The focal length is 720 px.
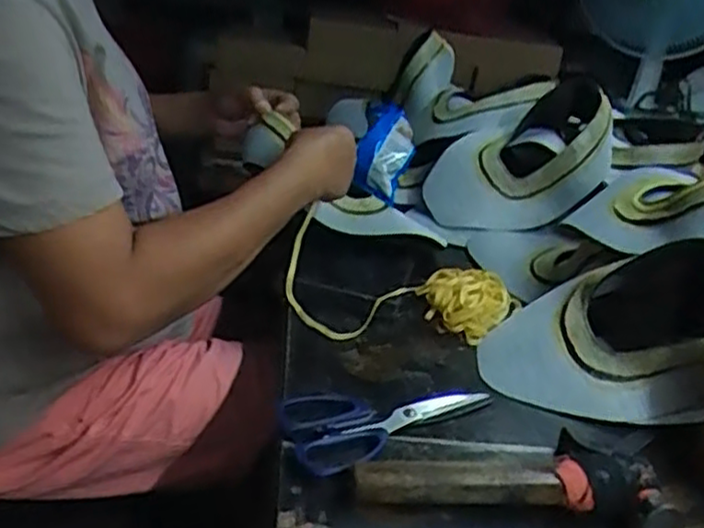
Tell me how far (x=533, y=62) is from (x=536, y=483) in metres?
1.140

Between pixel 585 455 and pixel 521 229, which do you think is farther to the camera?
pixel 521 229

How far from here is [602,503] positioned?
49.7 centimetres

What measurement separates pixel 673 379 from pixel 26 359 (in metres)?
0.559

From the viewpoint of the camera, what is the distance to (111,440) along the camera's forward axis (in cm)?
69.0

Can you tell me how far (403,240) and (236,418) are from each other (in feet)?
0.826

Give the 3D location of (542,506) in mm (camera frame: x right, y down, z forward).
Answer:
(132, 168, 500)

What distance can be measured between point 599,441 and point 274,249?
382 millimetres

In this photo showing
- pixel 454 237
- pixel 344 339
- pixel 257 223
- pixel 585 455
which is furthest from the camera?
pixel 454 237

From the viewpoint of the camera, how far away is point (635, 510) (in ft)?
1.619

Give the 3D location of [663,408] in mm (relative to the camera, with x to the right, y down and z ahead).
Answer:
(256, 119, 595)

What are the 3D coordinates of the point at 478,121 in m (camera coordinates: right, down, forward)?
(0.159, -0.179, 0.908)

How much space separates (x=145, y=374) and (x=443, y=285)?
0.969 ft

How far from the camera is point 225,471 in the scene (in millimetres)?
750

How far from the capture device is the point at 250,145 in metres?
0.714

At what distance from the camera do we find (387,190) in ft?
2.962

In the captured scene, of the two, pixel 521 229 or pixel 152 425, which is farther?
pixel 521 229

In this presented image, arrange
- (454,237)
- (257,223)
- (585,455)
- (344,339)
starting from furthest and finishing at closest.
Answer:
(454,237), (344,339), (257,223), (585,455)

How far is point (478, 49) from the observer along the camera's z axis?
53.09 inches

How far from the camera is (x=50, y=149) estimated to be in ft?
1.777

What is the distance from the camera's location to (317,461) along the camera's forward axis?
1.738 feet

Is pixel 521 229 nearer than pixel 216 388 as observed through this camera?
No

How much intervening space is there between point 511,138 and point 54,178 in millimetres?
542
